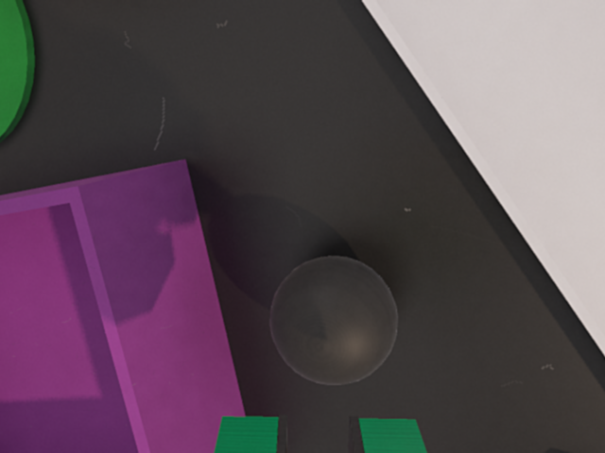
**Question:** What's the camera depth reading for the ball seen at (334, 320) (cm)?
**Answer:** 16.1 centimeters.

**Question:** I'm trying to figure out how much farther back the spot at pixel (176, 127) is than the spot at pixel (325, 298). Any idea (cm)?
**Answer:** 4.0 centimeters.

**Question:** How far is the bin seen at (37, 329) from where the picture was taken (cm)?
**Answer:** 23.8 centimeters.

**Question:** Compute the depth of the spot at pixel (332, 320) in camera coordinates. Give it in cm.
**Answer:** 16.1 centimeters.

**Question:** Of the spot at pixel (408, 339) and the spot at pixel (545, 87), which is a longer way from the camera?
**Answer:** The spot at pixel (408, 339).

